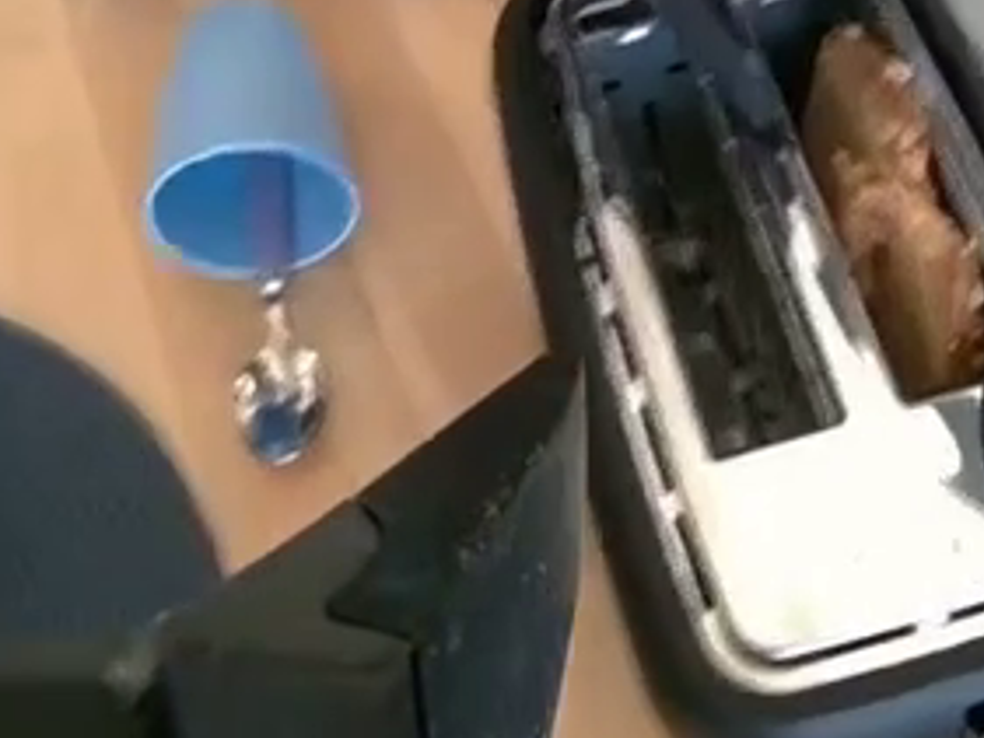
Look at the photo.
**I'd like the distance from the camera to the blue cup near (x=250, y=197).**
~47.7 cm.

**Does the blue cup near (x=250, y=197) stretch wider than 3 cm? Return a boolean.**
True

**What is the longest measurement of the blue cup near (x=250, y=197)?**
~11.5 cm.

